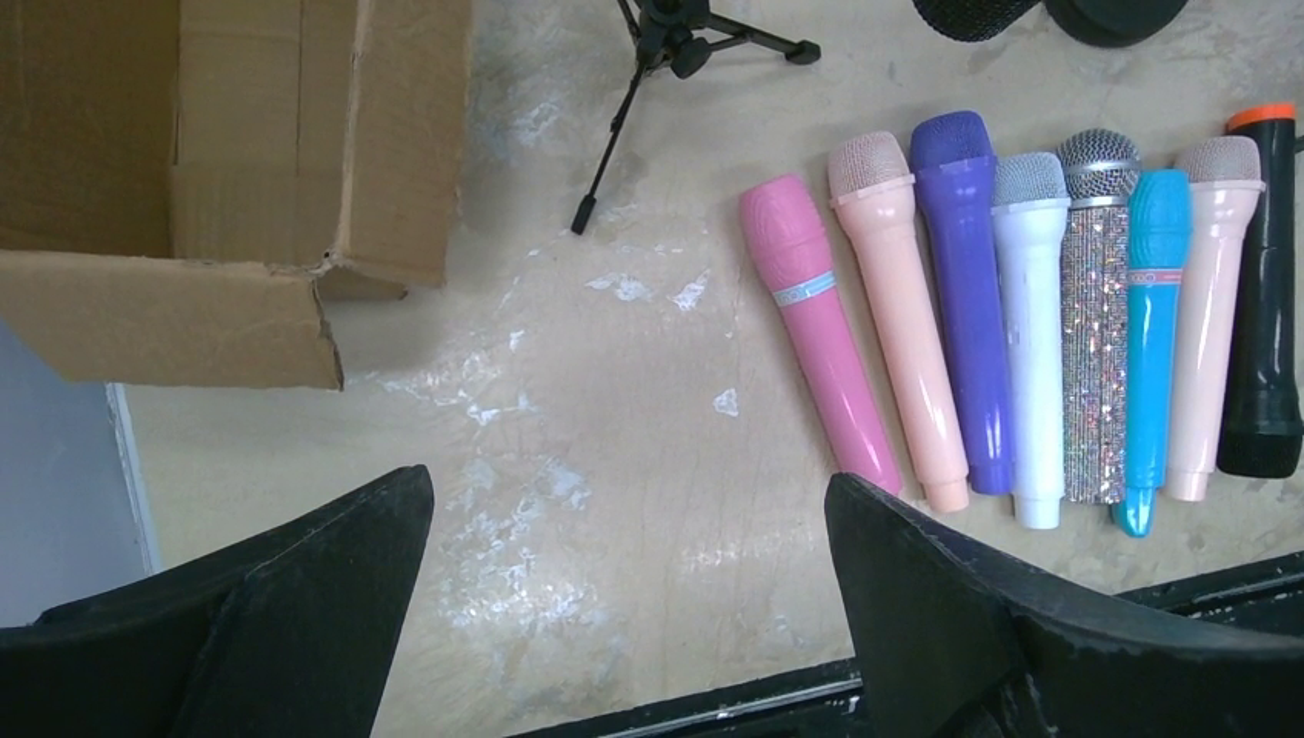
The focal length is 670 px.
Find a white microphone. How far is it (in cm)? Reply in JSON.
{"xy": [1029, 200], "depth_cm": 38.9}
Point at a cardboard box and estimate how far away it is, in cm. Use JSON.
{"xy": [232, 129], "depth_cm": 36.3}
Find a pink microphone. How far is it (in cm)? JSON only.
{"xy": [789, 249], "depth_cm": 37.0}
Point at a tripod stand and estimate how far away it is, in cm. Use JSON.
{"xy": [668, 46], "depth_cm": 32.6}
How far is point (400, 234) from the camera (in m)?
0.278
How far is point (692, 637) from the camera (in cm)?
41.7
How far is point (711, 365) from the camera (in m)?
0.411
